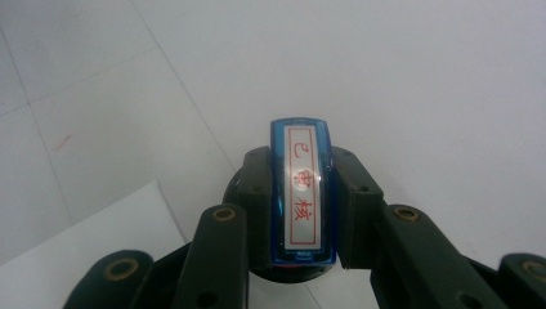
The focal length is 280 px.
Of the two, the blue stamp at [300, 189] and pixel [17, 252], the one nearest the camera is the blue stamp at [300, 189].
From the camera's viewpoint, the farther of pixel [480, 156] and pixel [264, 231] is pixel [480, 156].
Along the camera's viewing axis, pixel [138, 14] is 0.21 m out.
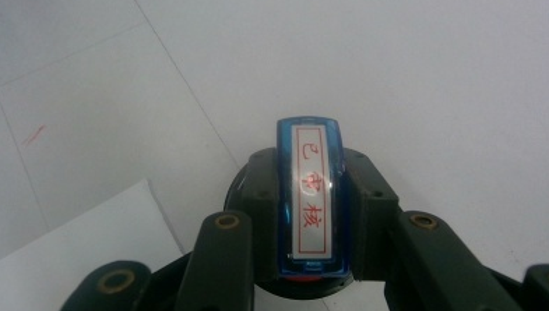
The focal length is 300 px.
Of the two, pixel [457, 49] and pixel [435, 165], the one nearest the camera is pixel [435, 165].
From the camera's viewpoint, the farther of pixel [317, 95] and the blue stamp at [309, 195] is pixel [317, 95].
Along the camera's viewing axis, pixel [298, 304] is 0.13 m out.
